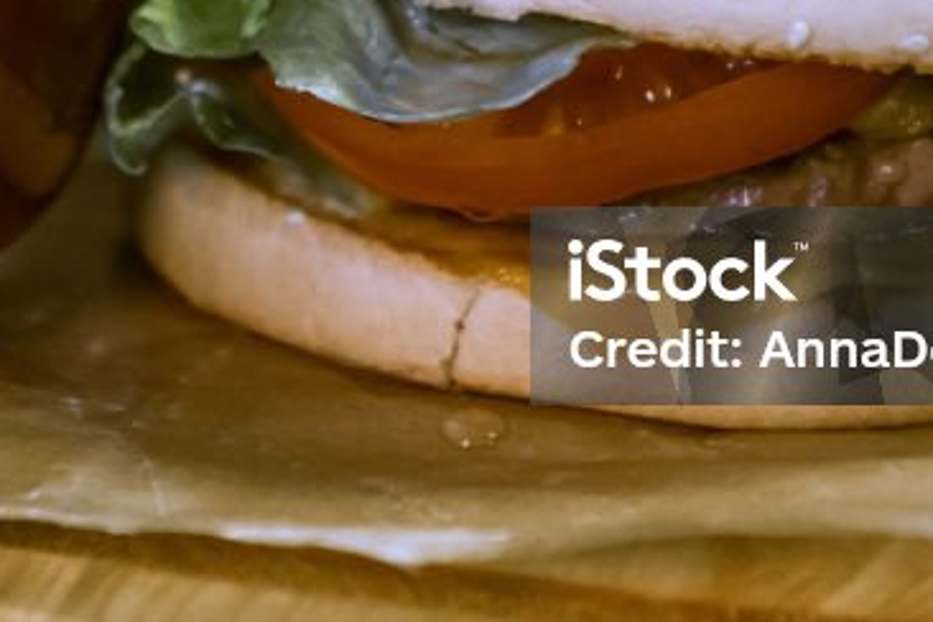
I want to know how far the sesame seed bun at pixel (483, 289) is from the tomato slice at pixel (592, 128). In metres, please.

0.019 metres

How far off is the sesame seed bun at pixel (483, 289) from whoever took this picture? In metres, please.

0.334 metres

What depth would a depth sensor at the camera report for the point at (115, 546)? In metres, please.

0.309 metres

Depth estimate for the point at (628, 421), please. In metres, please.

0.331 metres

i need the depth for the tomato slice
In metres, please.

0.334 metres

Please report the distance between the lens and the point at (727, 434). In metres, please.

0.330 metres

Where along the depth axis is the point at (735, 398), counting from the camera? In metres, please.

0.329 metres

